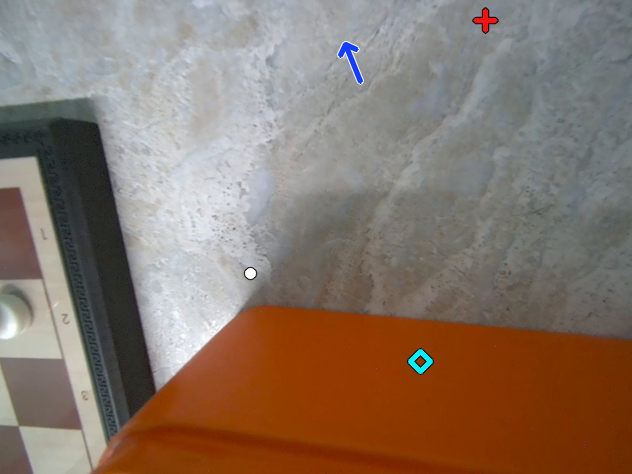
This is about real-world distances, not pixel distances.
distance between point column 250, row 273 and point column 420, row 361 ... 67 mm
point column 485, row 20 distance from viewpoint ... 73 mm
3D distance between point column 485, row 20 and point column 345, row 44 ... 42 mm
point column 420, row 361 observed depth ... 73 mm
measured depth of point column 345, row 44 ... 83 mm
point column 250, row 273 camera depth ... 108 mm
